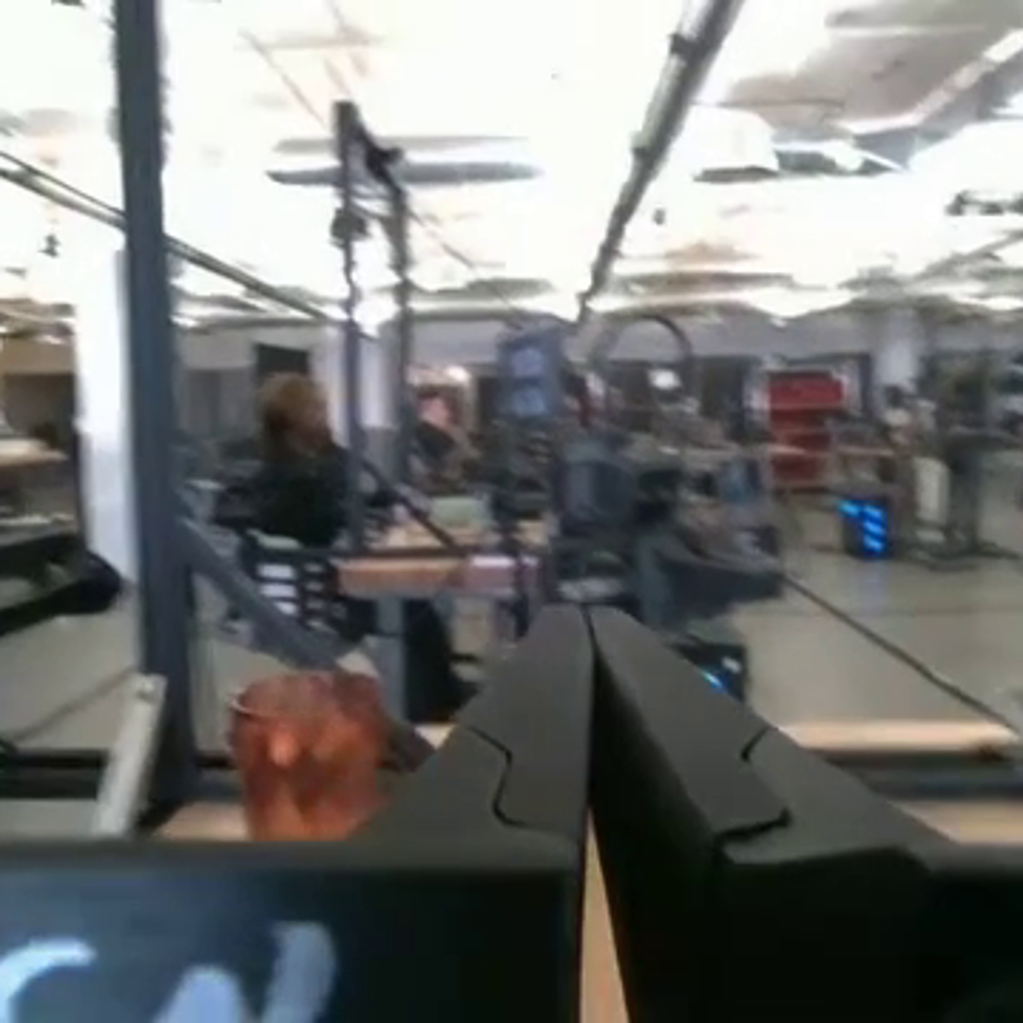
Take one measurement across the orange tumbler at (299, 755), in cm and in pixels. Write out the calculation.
Physical span ≈ 8.4 cm
Opposite edges: (234, 755), (382, 755)
Span in the image = 382 − 234 = 148 px
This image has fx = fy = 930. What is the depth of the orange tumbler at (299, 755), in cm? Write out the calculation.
Depth = focal length × physical span ÷ span in the image = 930 × 8.4 ÷ 148 = 52.8 cm
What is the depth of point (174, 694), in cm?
74.3
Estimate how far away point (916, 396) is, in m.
4.308
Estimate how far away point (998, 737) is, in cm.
78.6
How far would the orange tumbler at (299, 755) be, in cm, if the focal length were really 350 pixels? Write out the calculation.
Depth = focal length × physical span ÷ span in the image = 350 × 8.4 ÷ 148 = 19.9 cm
